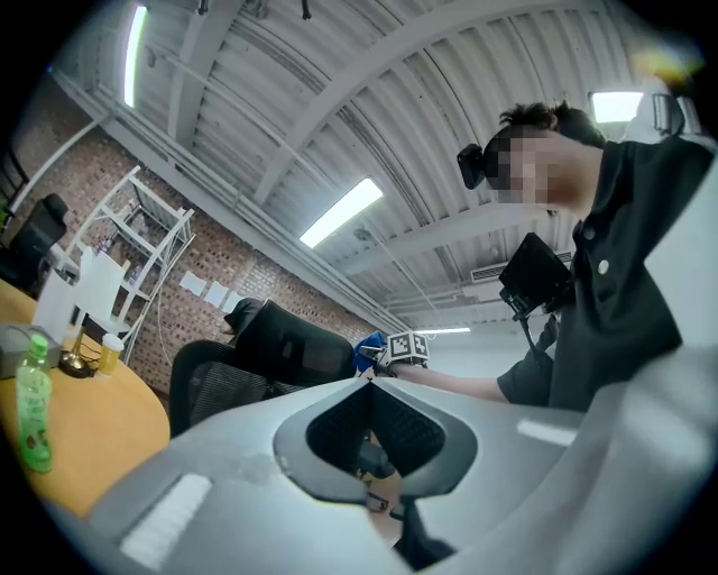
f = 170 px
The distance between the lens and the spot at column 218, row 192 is 1.67m.
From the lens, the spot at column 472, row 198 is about 1.47m away.
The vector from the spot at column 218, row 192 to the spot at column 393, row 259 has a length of 2.57m.
